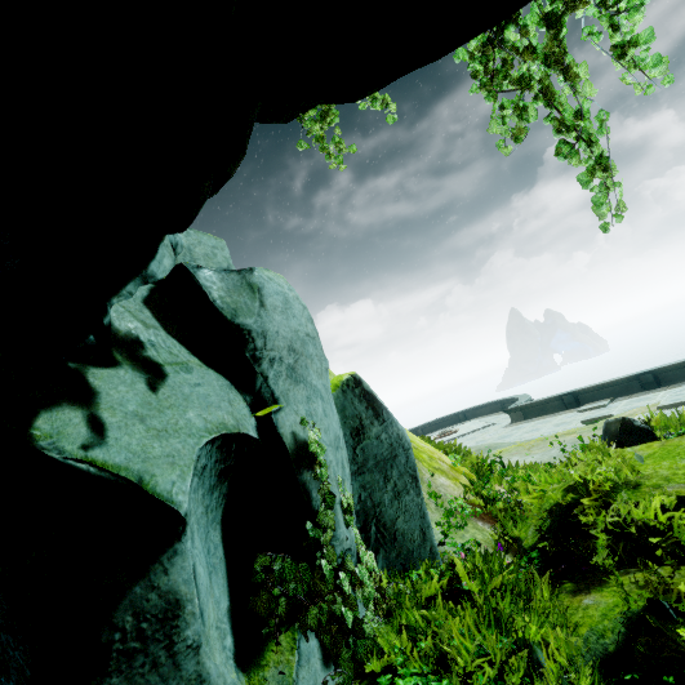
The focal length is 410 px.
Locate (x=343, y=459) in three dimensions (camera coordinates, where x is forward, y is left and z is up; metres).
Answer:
(5.11, 0.00, -1.40)

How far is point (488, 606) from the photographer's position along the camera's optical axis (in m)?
3.78

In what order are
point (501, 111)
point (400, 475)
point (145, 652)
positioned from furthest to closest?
point (400, 475) → point (501, 111) → point (145, 652)

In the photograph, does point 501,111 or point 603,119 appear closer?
point 603,119

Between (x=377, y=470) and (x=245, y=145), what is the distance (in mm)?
4360

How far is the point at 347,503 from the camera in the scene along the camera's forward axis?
4532 mm

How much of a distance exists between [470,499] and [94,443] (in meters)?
6.35

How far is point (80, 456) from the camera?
2.61m

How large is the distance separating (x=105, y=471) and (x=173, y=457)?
0.54 metres

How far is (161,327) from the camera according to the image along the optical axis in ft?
13.7

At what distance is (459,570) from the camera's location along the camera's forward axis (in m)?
4.51

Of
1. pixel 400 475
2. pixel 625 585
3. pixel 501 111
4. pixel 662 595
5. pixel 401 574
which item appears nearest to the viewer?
pixel 662 595

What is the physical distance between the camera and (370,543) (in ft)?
17.1

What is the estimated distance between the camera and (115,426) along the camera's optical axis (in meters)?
2.96

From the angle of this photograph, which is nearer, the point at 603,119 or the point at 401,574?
the point at 603,119

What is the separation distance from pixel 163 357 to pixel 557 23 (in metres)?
5.20

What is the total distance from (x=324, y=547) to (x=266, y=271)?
331 cm

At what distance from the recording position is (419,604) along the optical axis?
431 cm

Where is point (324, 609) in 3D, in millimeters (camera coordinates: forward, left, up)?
(3682, 165, -2259)

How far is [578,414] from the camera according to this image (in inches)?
802

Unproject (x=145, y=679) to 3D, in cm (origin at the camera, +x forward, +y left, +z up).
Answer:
(265, 122, -206)

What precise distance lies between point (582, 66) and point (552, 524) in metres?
5.32

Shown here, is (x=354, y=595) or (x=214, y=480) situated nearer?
(x=214, y=480)
